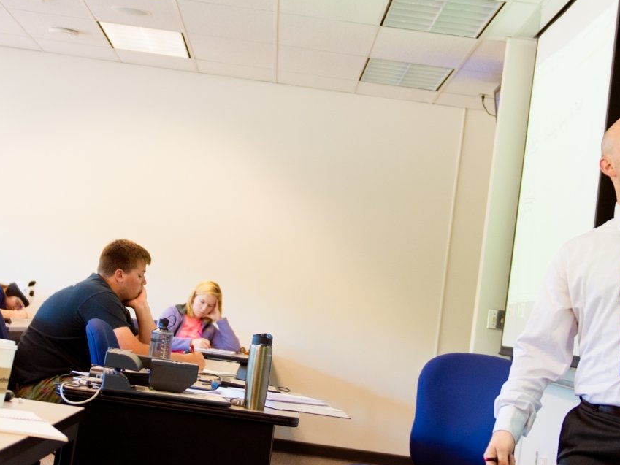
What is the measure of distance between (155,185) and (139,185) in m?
0.14

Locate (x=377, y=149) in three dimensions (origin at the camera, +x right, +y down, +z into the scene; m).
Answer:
(0.54, -0.67, 7.81)

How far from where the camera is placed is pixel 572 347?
251 cm

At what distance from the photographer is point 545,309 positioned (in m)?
2.51

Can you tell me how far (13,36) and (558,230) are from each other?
4.55 metres

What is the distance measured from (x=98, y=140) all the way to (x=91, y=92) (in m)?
0.40

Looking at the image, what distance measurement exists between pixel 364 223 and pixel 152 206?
1728 millimetres

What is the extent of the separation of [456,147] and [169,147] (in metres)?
2.33

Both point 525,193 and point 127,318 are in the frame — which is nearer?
point 127,318

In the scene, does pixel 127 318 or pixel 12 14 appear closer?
pixel 127 318

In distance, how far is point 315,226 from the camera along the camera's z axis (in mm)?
7754

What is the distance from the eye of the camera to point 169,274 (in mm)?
7619

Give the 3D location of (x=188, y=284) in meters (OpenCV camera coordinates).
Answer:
(-0.98, 0.42, 7.64)

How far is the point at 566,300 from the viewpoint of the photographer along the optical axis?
2481 mm

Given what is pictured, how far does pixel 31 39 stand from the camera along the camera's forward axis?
24.0 ft

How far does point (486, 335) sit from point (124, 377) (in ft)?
11.4

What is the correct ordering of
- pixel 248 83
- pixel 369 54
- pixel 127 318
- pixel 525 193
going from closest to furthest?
1. pixel 127 318
2. pixel 525 193
3. pixel 369 54
4. pixel 248 83

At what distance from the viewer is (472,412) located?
3.92 meters

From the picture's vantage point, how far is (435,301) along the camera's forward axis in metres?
7.79

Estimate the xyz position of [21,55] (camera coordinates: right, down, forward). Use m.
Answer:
(-2.35, -1.44, 7.69)

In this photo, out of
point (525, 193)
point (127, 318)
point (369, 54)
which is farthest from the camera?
point (369, 54)

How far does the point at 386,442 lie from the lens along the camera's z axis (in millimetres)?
7650

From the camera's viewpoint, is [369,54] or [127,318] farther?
[369,54]
